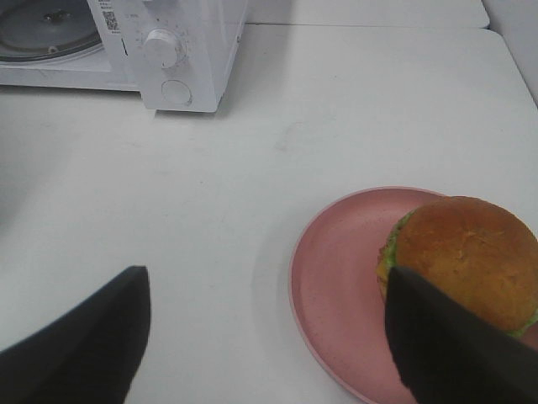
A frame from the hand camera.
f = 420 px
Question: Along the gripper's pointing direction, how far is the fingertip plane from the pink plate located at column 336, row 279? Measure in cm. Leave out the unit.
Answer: 21.4

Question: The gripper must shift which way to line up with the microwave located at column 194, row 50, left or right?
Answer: left

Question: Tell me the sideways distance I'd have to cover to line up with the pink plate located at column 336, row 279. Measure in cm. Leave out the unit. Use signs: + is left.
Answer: -6.3

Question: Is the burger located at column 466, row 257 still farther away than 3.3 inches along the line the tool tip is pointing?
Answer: yes

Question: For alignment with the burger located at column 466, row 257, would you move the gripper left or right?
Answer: right

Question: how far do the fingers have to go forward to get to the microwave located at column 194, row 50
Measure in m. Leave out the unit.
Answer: 0.382

